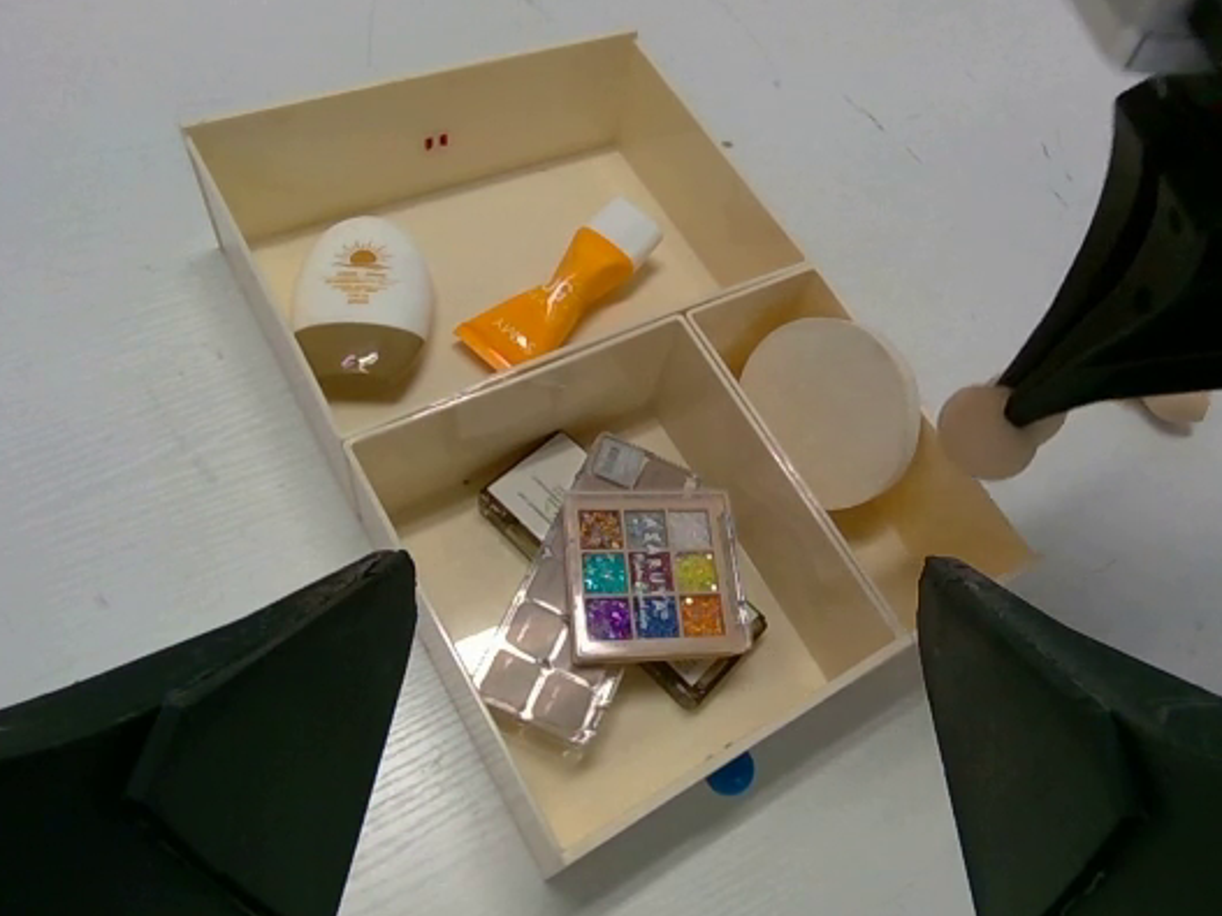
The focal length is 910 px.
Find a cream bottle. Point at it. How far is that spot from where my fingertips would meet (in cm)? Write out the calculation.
Where the fingertips would meet: at (661, 573), depth ≈ 14.9 cm
Cream bottle: at (365, 293), depth ≈ 40.9 cm
Forward = object depth − fingertip depth = 40.9 − 14.9 = 26.0 cm
Right of the fingertips ≈ -14.3 cm
Down from the fingertips ≈ -9.6 cm
Distance = √(forward² + right² + down²) = √(26.0² + (-14.3)² + (-9.6)²) = 31.2 cm
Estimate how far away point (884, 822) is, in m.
0.381
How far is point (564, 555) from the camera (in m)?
0.370
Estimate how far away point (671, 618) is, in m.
0.364
